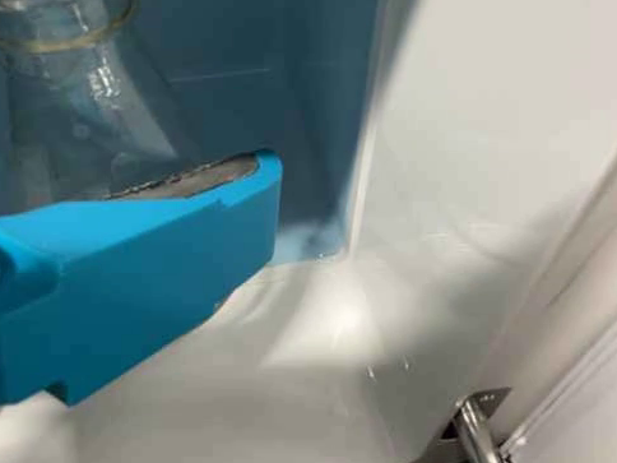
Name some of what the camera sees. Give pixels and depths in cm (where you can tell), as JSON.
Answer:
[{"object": "white floor", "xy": [335, 320], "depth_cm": 21.2}, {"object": "flask", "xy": [68, 92]}]

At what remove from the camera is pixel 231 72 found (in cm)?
29.9

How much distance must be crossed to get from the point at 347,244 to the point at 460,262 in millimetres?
99

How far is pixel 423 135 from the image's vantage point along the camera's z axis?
140 mm

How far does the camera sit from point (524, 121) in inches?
3.87

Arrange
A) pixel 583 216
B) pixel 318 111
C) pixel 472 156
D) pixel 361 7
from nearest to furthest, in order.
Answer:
pixel 583 216 → pixel 472 156 → pixel 361 7 → pixel 318 111

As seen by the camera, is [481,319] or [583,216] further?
[481,319]

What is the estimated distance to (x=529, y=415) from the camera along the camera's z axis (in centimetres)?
13.7

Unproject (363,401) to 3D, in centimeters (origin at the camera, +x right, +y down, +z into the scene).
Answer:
(1.9, 5.8, 19.3)

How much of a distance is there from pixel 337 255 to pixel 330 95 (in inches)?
2.55

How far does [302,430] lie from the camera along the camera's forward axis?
186mm

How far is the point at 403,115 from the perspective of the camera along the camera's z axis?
14.9 cm

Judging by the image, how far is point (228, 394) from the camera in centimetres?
19.3

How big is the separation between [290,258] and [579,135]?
155 mm

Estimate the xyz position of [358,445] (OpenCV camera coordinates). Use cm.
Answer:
(1.6, 7.0, 18.4)

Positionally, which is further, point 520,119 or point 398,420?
point 398,420

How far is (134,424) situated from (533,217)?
0.479 feet

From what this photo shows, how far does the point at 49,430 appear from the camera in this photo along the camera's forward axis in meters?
0.182
